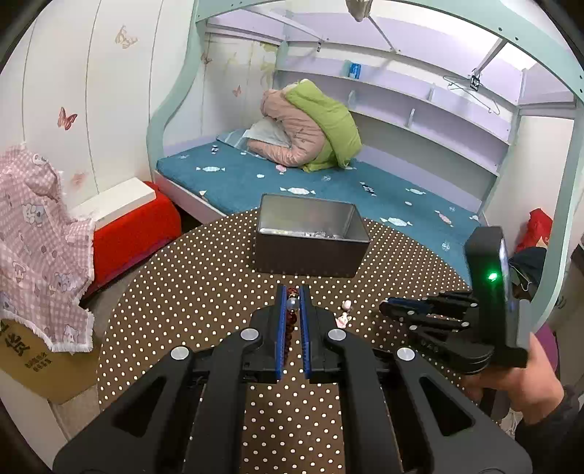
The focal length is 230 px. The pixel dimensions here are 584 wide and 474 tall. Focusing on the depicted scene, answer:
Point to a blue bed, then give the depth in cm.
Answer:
(292, 182), 117.0 cm

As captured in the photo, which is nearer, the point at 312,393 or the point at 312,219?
the point at 312,393

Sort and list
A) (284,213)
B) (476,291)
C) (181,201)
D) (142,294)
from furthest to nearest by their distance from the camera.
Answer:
1. (181,201)
2. (284,213)
3. (142,294)
4. (476,291)

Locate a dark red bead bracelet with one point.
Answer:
(291, 316)

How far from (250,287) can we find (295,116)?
1193mm

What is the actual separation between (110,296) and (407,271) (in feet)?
4.267

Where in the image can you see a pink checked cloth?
(37,237)

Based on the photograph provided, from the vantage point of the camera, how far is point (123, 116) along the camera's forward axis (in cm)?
84.6

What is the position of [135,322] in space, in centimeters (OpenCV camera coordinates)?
(-18.4, 10.4, 20.1)

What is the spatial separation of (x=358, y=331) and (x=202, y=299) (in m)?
0.191

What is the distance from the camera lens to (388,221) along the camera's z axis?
999 millimetres

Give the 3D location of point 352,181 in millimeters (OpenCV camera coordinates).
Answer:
(364, -330, 1308)

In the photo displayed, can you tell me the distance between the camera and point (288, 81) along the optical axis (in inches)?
62.71

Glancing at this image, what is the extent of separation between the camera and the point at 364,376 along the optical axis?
0.050 metres

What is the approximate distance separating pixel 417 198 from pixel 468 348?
54.44 inches

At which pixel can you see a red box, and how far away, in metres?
(134, 226), 0.923 metres

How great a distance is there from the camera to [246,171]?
1198 mm

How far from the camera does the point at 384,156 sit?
1.523 meters

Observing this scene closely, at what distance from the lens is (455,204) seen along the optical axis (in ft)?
4.384

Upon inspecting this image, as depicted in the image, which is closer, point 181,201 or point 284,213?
point 284,213

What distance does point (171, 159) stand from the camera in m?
1.211
